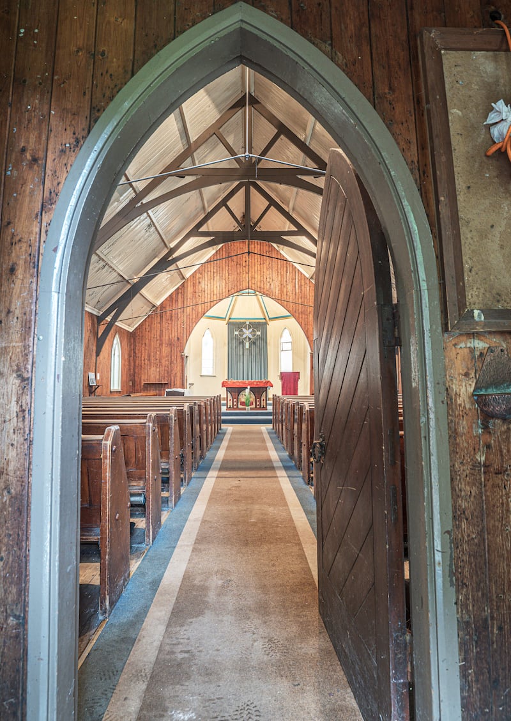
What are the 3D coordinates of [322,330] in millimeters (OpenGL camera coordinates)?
(346, 152, -2184)

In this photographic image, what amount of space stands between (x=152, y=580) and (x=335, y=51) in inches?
104

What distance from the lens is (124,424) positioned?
311 cm

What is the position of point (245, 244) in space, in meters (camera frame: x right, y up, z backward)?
(-0.36, 4.22, -15.48)

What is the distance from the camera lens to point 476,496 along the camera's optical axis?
3.70 ft

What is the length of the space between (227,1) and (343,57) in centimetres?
38

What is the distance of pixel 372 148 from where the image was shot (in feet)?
4.10

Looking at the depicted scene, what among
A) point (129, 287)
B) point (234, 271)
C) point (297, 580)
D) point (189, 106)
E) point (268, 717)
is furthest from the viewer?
point (234, 271)

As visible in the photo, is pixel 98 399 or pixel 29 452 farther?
pixel 98 399

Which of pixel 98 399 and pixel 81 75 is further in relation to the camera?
pixel 98 399

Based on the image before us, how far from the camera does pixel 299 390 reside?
15.8 m

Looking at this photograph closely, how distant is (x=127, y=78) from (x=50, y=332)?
30.9 inches

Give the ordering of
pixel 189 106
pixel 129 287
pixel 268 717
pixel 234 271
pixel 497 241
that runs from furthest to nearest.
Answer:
pixel 234 271, pixel 129 287, pixel 189 106, pixel 268 717, pixel 497 241

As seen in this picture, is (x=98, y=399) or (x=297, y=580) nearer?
(x=297, y=580)

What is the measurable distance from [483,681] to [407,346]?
88 cm

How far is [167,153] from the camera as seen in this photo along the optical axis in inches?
286

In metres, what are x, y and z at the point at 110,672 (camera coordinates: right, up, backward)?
(-0.57, -1.23, -1.67)

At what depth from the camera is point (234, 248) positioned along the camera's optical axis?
49.5 ft

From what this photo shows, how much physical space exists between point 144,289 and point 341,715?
11776 mm

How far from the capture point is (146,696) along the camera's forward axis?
1.55m

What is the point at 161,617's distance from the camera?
208 cm

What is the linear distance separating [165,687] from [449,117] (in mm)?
2133

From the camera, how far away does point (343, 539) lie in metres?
1.75
